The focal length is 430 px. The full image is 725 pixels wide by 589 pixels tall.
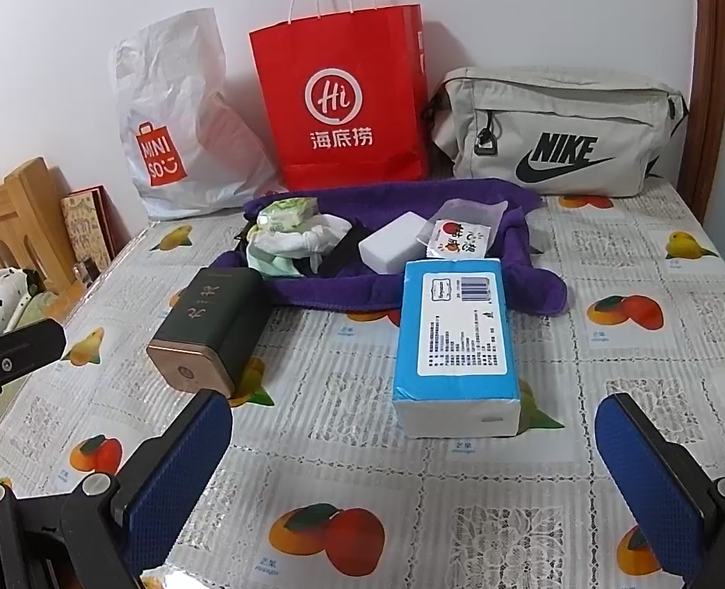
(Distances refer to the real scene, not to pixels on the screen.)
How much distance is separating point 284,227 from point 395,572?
14.74 inches

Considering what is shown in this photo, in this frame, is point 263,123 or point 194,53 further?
point 263,123

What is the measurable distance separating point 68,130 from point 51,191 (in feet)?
0.57

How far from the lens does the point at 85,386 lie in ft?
1.38

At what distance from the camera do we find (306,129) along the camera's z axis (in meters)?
0.61

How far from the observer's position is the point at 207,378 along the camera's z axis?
37.1 centimetres

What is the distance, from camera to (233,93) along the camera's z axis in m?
0.70

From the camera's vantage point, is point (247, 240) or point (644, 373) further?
point (247, 240)

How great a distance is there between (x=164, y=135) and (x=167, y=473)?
60.3cm

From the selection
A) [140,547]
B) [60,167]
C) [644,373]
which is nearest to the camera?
[140,547]

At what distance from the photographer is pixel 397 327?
42.3cm

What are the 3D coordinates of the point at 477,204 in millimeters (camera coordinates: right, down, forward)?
(140, -110, 503)

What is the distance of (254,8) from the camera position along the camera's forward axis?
1.953 feet

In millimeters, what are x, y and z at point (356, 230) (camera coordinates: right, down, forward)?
(-7, -80, 533)

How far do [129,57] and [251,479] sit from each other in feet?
1.91

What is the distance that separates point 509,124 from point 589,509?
0.48 metres

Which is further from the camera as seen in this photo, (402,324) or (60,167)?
(60,167)

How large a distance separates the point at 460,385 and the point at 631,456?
204 millimetres

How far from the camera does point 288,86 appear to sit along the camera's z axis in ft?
1.86

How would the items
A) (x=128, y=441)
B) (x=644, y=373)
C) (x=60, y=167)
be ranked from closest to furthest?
1. (x=644, y=373)
2. (x=128, y=441)
3. (x=60, y=167)

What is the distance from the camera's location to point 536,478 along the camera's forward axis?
0.898 feet

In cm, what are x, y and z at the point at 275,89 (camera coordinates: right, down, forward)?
(-13.6, -30.0, 57.3)

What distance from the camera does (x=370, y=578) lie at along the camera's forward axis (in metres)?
0.24
